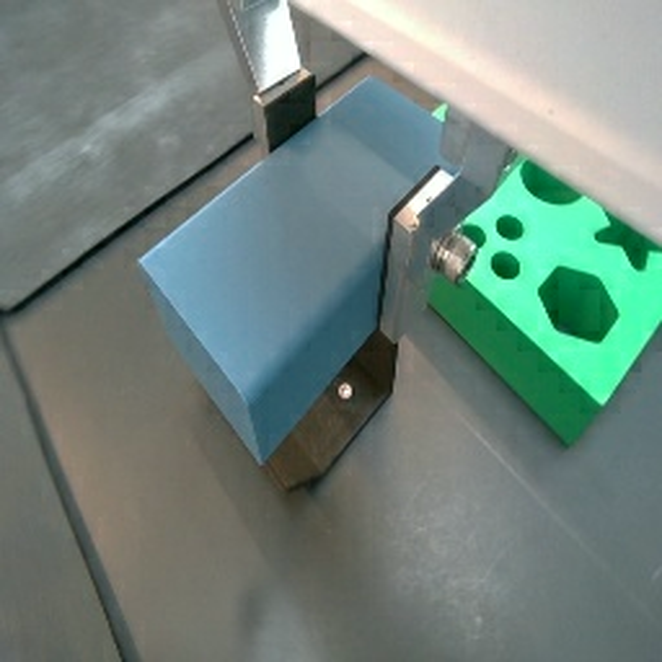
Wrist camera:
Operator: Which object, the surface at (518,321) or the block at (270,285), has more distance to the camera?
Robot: The surface at (518,321)
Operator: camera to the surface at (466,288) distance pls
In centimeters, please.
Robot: About 30.4 cm
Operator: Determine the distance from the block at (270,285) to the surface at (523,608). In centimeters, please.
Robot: About 23.6 cm
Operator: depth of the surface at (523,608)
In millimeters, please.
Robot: About 248 mm
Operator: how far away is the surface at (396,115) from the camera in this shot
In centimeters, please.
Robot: About 15.3 cm
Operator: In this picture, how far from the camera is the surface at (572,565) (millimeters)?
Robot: About 256 mm
